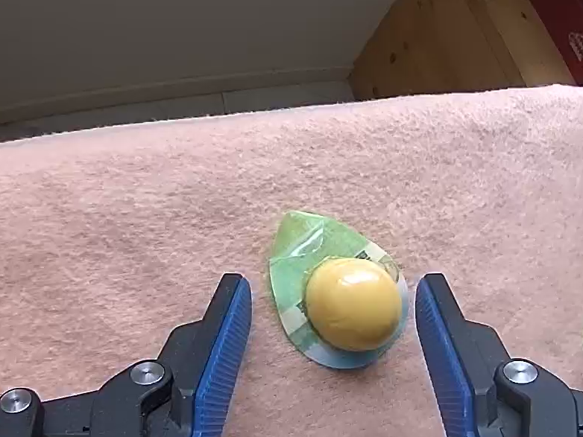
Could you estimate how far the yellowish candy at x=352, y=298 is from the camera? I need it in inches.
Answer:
4.9 in
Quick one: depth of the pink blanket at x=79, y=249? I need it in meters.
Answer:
0.117 m
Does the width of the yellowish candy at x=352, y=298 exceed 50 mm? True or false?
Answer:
False
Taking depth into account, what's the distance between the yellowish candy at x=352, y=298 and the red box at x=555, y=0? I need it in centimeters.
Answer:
73.1 cm
